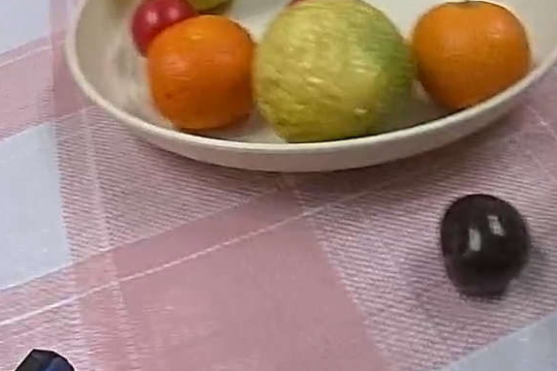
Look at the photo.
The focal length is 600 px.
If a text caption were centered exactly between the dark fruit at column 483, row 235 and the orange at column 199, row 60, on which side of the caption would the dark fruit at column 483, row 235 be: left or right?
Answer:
Right
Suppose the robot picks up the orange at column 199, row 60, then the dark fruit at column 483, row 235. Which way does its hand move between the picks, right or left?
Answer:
Right
